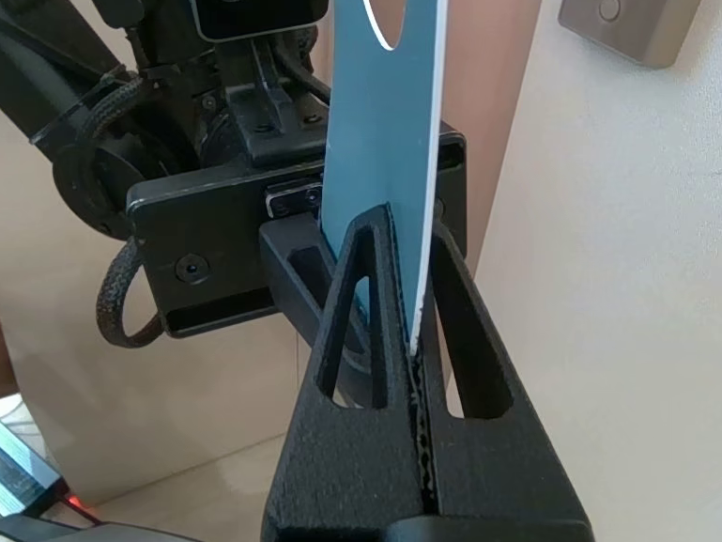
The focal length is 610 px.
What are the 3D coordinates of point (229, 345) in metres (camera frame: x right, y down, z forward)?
(-0.189, 0.106, 0.862)

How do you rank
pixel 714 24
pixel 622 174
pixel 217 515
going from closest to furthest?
1. pixel 714 24
2. pixel 622 174
3. pixel 217 515

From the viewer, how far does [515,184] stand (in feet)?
1.51

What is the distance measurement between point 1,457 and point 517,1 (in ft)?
3.25

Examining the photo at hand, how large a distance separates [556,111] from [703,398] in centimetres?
19.9

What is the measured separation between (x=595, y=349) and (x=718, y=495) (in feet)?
0.37

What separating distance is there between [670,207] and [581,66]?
10.1 centimetres

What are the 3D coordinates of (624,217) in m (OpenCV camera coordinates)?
(0.162, -0.033, 0.376)

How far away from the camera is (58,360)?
749 millimetres

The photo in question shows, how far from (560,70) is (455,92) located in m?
0.17

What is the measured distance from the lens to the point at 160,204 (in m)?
0.19

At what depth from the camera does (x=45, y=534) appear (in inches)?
30.49

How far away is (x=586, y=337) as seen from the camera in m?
0.44

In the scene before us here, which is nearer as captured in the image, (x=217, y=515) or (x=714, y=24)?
(x=714, y=24)

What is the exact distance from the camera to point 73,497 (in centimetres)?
92.2

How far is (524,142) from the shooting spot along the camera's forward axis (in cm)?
43.7

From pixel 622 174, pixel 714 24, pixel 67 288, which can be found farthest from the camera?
pixel 67 288

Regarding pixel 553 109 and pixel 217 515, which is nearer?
pixel 553 109

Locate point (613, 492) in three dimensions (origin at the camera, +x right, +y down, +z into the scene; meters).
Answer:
(0.192, 0.168, 0.467)

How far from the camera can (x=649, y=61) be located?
1.025 feet

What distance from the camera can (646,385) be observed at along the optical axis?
1.319 feet

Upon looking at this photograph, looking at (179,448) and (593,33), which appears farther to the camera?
(179,448)

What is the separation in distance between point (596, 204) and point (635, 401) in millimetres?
137
